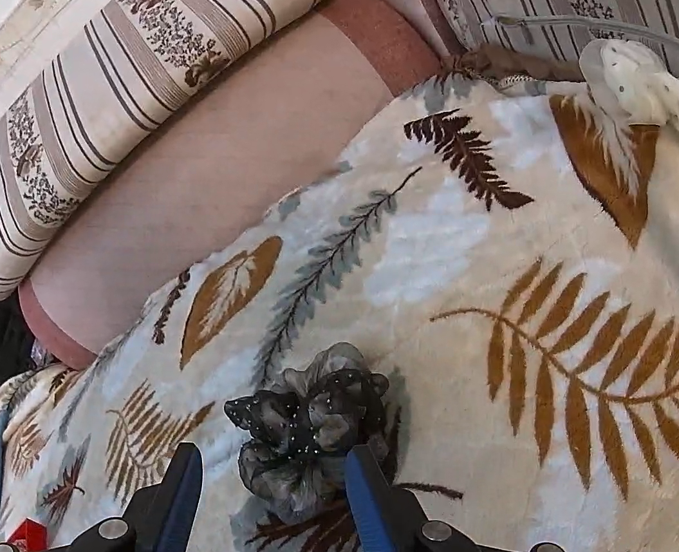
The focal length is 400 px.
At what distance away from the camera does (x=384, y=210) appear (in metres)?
0.348

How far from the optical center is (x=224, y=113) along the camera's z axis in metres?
0.471

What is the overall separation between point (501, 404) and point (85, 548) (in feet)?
0.624

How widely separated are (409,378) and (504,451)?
7.5 cm

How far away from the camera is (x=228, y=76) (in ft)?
1.503

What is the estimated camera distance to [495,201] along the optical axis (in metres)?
0.281

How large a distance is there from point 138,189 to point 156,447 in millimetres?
350

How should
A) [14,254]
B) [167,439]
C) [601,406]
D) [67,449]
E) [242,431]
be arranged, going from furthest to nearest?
[14,254] → [67,449] → [167,439] → [242,431] → [601,406]

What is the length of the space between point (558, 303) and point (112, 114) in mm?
494

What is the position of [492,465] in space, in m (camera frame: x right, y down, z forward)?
(0.078, 0.087, 0.166)

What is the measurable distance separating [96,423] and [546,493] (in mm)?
468

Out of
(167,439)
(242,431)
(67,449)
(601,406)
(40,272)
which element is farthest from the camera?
(40,272)

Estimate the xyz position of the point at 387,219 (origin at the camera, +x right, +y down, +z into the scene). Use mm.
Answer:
(41, -49, 337)

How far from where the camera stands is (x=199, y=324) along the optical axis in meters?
0.389

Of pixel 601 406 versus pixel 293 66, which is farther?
pixel 293 66

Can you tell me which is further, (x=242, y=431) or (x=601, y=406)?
(x=242, y=431)

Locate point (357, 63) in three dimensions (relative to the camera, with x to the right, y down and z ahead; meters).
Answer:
(0.034, -0.284, 0.473)

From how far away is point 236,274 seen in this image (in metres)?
0.423

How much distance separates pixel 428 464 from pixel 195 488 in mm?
135

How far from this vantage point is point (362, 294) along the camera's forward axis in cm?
29.5

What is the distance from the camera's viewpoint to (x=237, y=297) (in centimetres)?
38.9

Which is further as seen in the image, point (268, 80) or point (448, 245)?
point (268, 80)

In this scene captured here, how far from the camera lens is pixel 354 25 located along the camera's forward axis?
18.23 inches
